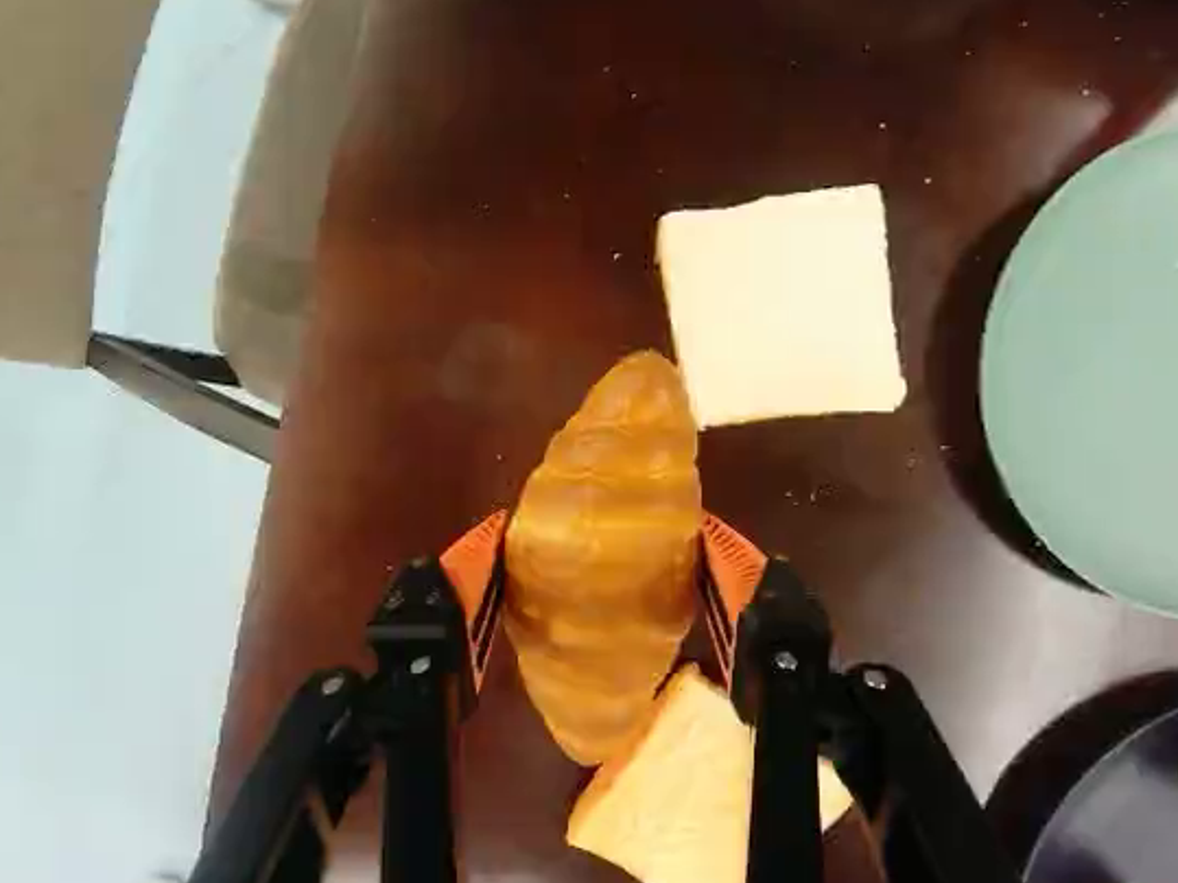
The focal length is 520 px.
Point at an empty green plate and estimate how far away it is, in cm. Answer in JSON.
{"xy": [1148, 377], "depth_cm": 27.1}
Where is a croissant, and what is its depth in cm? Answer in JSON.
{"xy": [606, 495], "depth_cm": 16.0}
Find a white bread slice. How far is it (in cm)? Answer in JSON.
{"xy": [783, 322], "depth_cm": 26.3}
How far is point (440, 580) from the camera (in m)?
0.137
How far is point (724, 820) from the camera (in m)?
0.271
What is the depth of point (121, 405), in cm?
103.9
